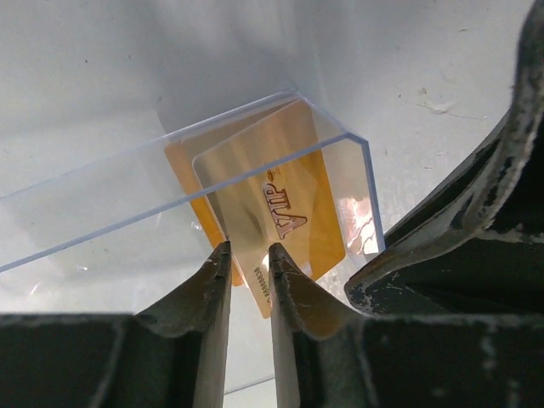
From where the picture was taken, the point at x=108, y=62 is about 14.2 cm away.
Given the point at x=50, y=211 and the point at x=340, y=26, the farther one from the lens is the point at x=50, y=211.
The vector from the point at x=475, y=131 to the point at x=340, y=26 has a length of 8.1 cm.
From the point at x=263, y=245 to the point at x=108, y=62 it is 9.8 cm.
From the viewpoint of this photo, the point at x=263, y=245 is 16.0 cm away.
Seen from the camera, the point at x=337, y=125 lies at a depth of 16.0 cm.
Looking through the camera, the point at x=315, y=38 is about 14.4 cm away.
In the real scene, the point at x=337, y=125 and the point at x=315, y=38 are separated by 3.7 cm, point to point.
